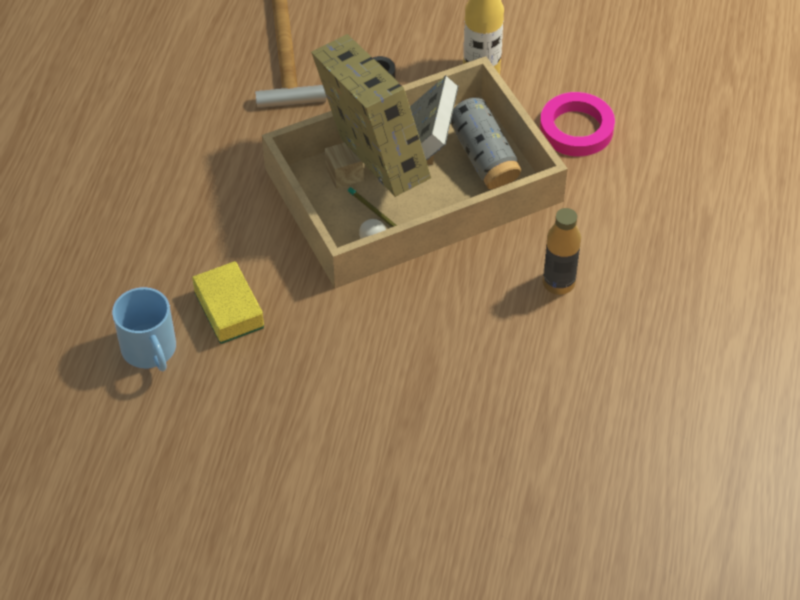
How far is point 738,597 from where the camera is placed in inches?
85.81

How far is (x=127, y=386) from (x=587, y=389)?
25.22 inches

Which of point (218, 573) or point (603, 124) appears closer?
point (218, 573)

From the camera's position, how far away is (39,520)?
2.251 metres

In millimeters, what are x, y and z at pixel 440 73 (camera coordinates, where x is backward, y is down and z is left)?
(-2642, -350, -63)

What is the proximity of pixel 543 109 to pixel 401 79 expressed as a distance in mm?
240

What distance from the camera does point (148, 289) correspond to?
2.377 m

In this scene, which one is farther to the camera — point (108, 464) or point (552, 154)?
point (552, 154)

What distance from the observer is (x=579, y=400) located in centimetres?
236.3

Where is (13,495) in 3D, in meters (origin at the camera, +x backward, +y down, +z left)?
(-2.274, 0.260, 0.515)

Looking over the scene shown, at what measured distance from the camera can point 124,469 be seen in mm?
2298

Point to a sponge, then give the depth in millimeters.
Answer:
(228, 302), 2420 millimeters

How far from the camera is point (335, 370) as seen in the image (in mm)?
2395

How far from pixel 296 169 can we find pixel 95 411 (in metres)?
0.513

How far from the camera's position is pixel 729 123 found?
267.8 centimetres

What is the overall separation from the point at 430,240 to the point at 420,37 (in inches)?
17.83

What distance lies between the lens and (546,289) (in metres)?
2.480
